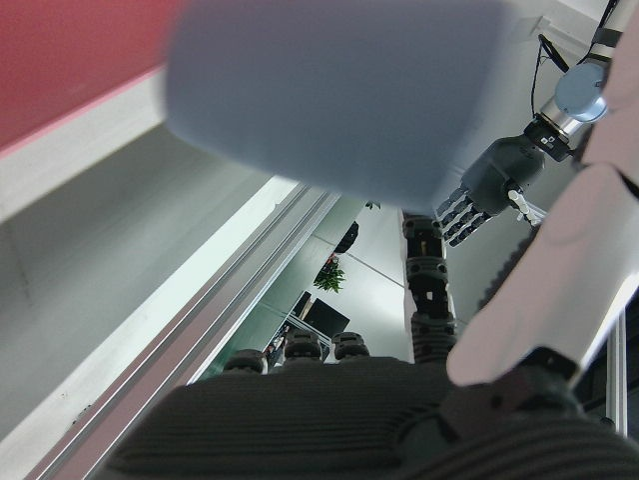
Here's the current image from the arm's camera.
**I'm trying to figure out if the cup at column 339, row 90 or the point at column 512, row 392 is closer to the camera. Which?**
point at column 512, row 392

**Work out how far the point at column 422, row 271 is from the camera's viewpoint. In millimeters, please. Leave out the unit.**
165

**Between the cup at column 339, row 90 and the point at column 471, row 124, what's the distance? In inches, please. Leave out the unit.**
1.7

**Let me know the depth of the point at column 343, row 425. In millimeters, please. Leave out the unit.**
77

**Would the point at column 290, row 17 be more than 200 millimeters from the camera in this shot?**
No

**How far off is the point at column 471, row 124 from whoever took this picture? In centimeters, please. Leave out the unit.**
14.6

